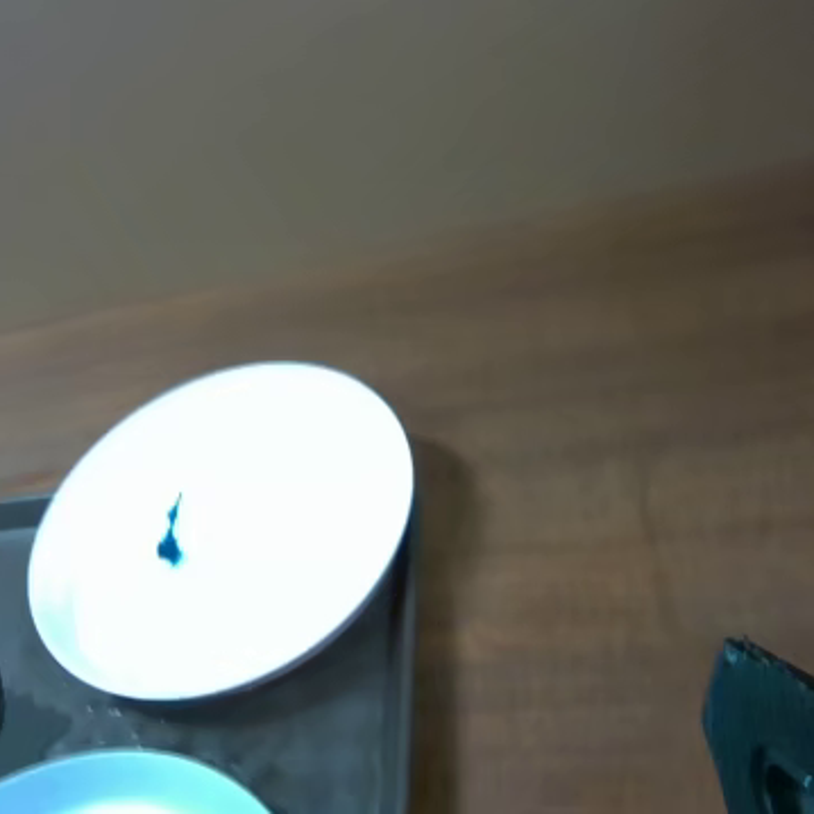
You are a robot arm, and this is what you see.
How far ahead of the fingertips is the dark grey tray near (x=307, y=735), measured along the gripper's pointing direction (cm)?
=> Around 12.2 centimetres.
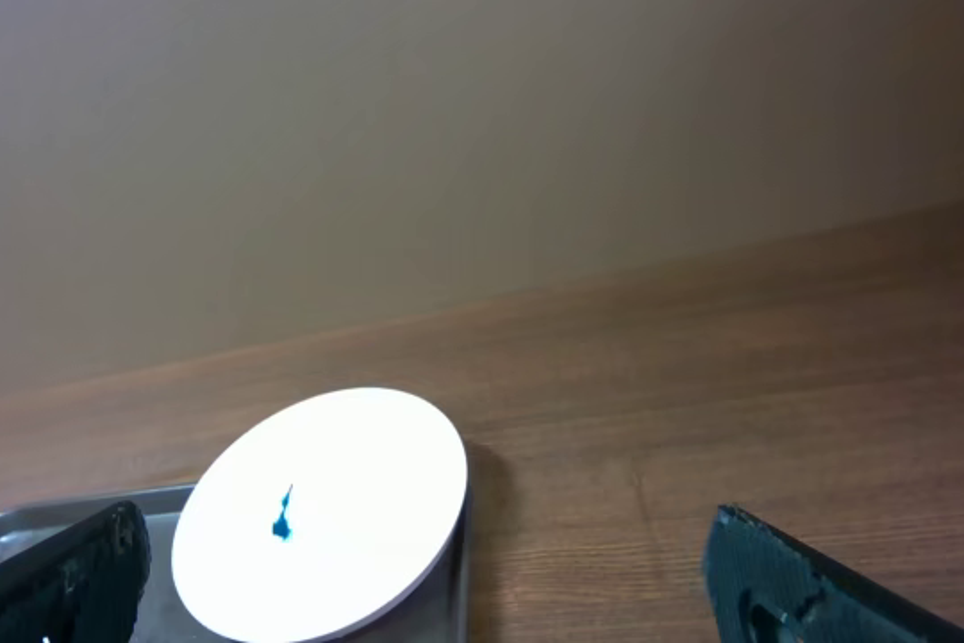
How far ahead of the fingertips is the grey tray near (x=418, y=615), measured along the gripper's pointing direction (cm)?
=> Around 13.3 centimetres.
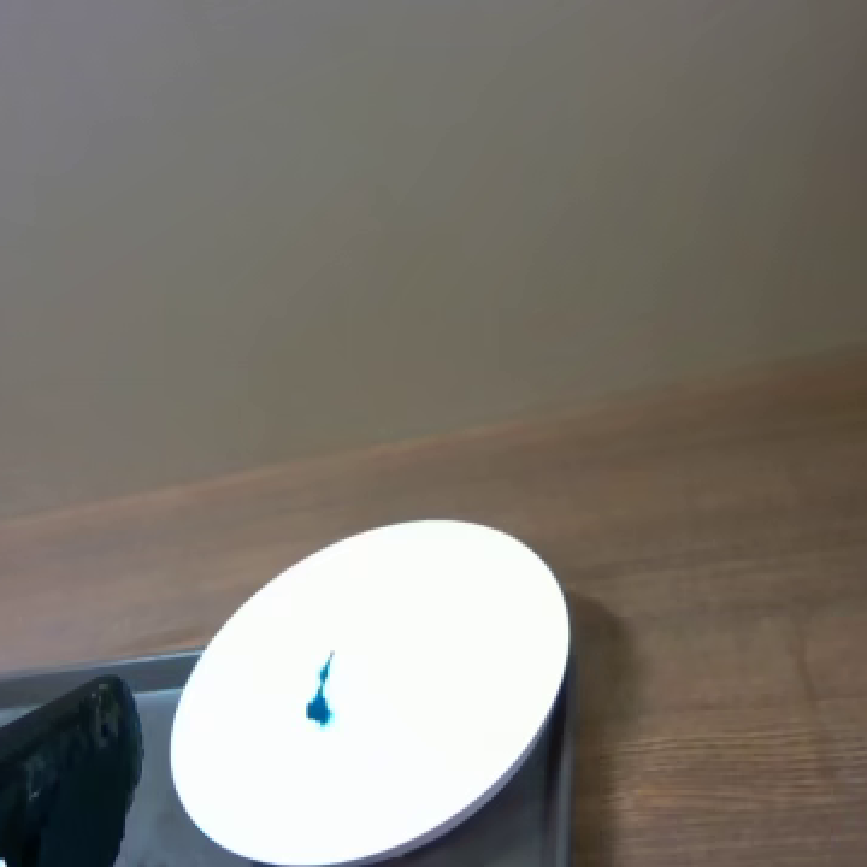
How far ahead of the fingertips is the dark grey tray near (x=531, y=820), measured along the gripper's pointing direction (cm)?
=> Around 13.5 centimetres.
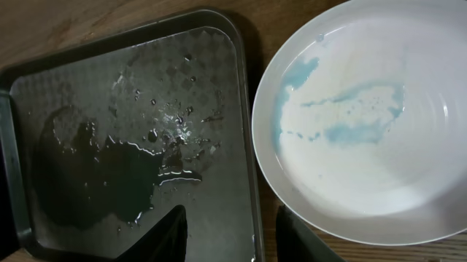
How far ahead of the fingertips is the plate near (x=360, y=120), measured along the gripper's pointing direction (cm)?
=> Around 11.3 centimetres.
